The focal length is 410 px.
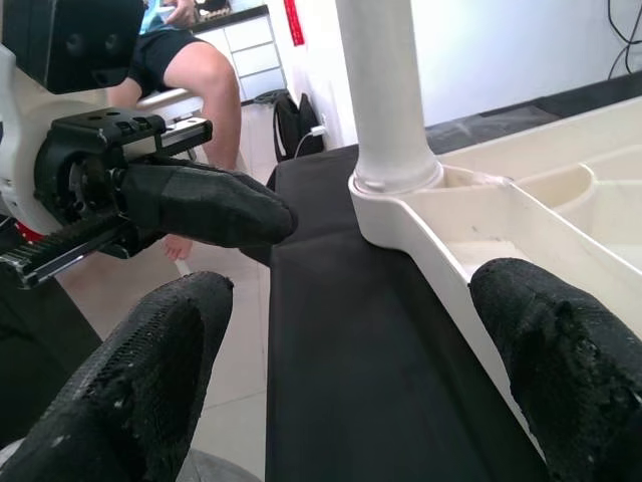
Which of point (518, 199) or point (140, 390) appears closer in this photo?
point (140, 390)

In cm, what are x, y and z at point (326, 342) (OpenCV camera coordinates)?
(0.4, 6.7, 25.6)

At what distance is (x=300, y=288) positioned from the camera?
12.20 inches

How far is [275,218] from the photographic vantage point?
0.504 ft

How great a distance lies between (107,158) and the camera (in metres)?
0.15

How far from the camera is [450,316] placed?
244mm

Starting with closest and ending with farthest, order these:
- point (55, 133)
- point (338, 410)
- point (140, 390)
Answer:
point (140, 390), point (55, 133), point (338, 410)

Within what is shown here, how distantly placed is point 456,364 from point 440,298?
0.140ft

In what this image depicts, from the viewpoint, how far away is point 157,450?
0.07m

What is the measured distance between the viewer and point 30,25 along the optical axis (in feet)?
0.44

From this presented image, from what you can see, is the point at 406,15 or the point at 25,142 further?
the point at 406,15

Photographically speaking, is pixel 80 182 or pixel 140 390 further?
pixel 80 182

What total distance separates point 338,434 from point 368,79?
0.702ft

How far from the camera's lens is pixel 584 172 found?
0.891ft

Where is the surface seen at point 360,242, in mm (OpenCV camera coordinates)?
(34, 5, 343)

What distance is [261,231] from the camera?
152 mm

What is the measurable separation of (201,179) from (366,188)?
16.5 cm

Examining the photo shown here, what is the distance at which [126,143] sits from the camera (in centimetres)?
16.0

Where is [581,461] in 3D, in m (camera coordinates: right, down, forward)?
(0.042, 0.036, 0.065)

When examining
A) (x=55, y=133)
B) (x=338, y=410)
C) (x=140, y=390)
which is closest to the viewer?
(x=140, y=390)

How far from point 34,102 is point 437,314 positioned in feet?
0.75

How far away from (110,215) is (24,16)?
72 millimetres

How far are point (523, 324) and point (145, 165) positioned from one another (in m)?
0.15
